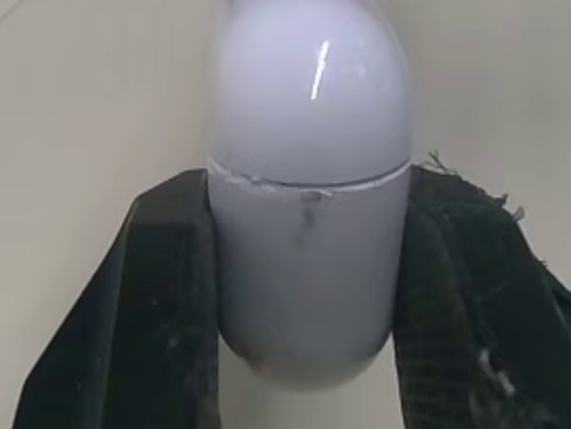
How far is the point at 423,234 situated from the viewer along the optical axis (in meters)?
0.078

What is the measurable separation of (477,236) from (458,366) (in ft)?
0.039

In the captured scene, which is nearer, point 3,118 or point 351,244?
point 351,244

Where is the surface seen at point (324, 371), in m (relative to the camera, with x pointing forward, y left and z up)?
(0.085, -0.004, -0.016)

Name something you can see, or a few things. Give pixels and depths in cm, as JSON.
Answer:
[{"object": "earbud case", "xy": [309, 196], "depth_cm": 7.4}]

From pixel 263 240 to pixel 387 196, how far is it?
1.2 centimetres

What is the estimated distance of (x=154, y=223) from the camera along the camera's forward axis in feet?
0.253

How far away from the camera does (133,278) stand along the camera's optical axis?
71mm

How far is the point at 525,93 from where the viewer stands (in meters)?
0.290

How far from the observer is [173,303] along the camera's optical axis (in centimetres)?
6.9

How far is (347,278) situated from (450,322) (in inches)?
0.48

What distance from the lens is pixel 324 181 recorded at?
74 mm

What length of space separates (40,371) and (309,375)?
0.095 feet

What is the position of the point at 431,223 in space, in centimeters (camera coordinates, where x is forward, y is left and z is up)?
(7.7, -1.3, -0.1)

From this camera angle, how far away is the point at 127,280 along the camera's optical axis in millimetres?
70

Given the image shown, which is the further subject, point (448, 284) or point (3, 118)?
point (3, 118)

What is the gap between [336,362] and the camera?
84mm
